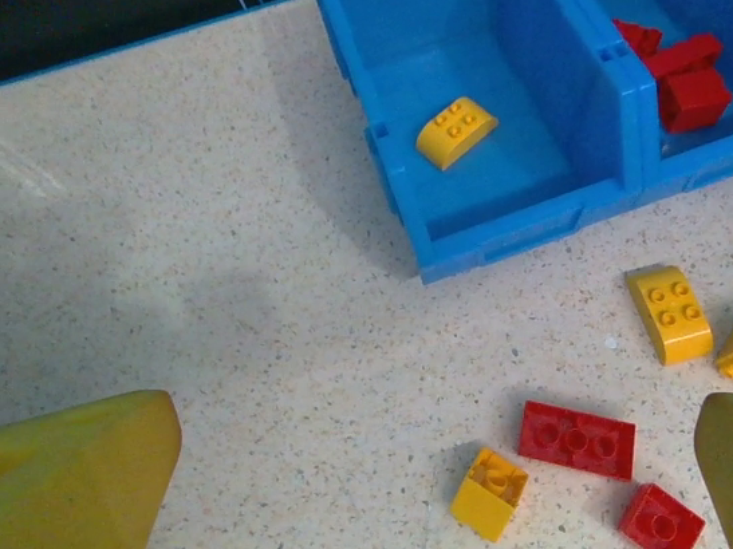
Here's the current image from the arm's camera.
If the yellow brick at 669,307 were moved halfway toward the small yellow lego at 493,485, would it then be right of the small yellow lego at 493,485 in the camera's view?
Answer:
yes
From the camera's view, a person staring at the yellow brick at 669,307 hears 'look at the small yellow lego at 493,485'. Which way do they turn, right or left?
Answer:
left
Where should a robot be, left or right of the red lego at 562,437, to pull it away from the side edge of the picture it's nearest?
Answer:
left
